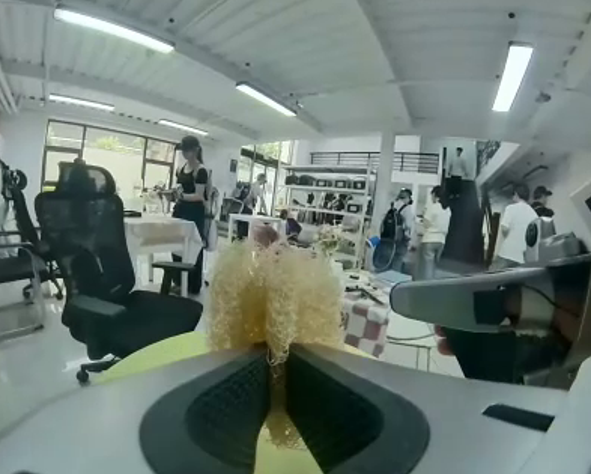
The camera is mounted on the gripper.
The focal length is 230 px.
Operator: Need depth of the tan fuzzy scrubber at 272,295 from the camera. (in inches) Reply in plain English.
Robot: Measured from the camera, the tan fuzzy scrubber at 272,295 is 4.2 inches away.
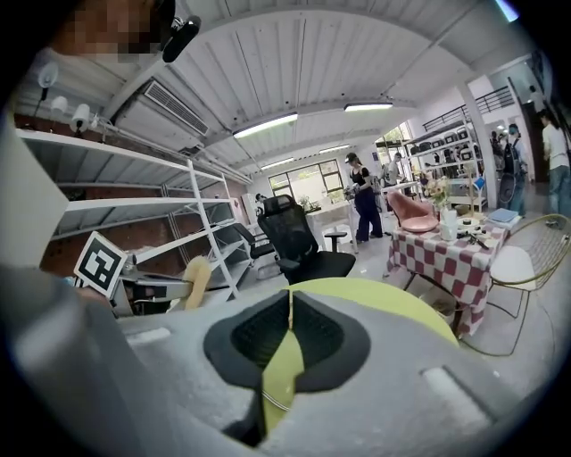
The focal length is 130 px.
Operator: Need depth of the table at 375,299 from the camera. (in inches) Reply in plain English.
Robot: Measured from the camera, the table at 375,299 is 12.2 inches away.
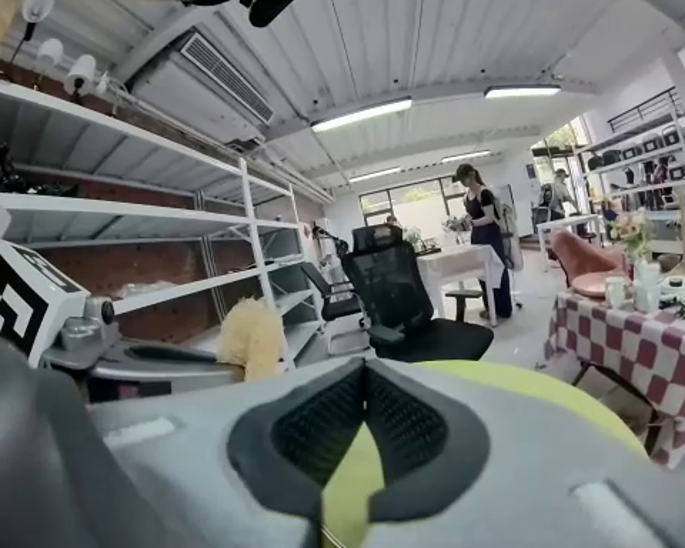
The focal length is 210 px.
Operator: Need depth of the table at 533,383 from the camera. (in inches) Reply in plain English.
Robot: Measured from the camera, the table at 533,383 is 11.5 inches away.
